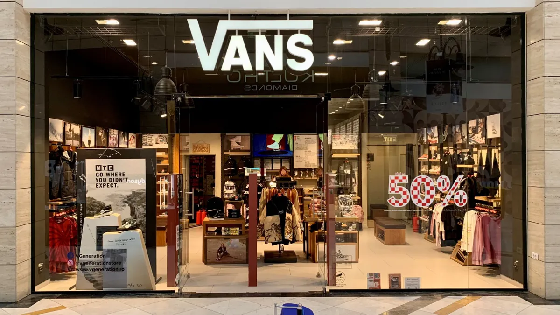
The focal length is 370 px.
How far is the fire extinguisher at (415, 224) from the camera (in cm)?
486.3
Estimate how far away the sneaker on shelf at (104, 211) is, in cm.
479.3
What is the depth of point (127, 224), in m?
4.797
